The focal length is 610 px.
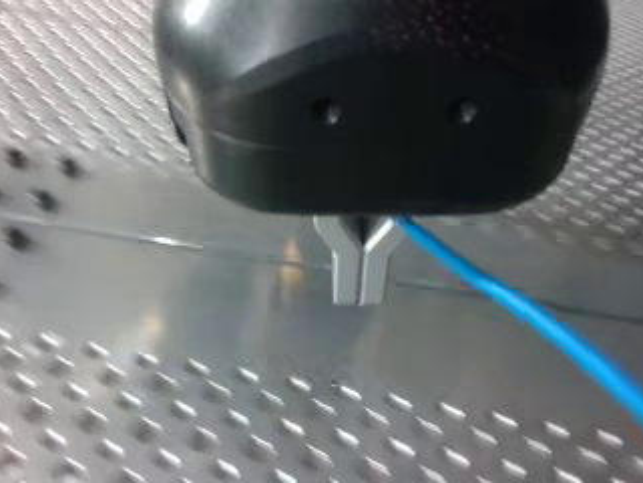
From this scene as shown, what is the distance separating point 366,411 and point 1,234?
0.189 meters

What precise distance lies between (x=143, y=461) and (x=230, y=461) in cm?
2.9

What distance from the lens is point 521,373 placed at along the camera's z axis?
25.5 cm

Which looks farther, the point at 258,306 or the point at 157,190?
the point at 157,190

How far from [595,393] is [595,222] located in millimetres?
126

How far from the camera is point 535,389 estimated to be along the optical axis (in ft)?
0.816

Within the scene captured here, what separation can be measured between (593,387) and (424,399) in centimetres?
7.3

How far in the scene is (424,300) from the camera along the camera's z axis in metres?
0.282

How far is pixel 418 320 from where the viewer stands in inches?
10.69

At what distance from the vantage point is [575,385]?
0.253 m

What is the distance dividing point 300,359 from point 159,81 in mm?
253

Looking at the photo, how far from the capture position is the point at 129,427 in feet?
0.710

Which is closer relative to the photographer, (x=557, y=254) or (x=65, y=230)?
(x=65, y=230)

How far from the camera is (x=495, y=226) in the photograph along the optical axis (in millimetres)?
333

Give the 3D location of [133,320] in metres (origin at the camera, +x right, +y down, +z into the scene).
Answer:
(-0.079, 0.033, 0.254)

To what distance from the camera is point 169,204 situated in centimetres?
31.7

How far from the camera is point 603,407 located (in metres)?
0.245

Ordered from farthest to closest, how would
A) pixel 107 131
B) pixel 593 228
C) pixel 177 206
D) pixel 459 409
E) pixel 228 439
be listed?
pixel 107 131 > pixel 593 228 > pixel 177 206 > pixel 459 409 > pixel 228 439

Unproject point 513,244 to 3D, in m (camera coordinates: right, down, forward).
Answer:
(0.101, 0.002, 0.322)

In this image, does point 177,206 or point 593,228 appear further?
point 593,228

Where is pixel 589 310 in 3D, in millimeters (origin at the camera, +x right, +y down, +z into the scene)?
(126, 33, 289)

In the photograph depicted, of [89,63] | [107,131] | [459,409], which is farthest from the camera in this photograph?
[89,63]

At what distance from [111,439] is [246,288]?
0.089 metres
